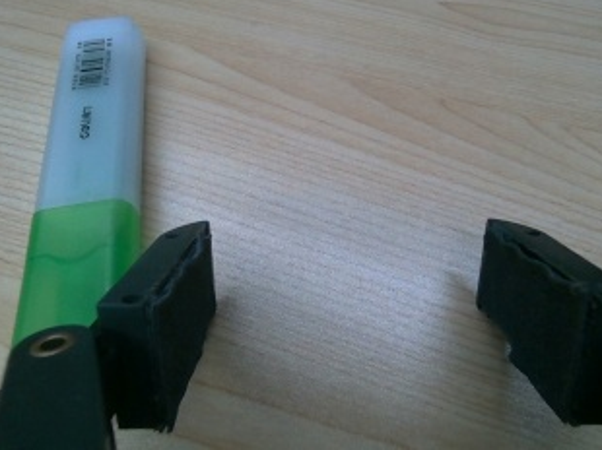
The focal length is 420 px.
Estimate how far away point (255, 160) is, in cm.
12.9
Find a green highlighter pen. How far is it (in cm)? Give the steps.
Location: (82, 245)
Edges: (41, 176), (141, 192)
Size in the image = sqrt((141 - 41)**2 + (192 - 176)**2) = 101 px
Real size ~ 2.5 cm
Depth = focal length * real size / size in the image = 420 * 2.5 / 101 = 10.4 cm
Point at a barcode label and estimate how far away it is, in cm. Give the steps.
Location: (92, 68)
Edges: (76, 62), (109, 65)
Size in the image = sqrt((109 - 76)**2 + (65 - 62)**2) = 33 px
Real size ~ 1.0 cm
Depth = focal length * real size / size in the image = 420 * 1.0 / 33 = 12.7 cm
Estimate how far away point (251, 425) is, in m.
0.092
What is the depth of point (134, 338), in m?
0.061
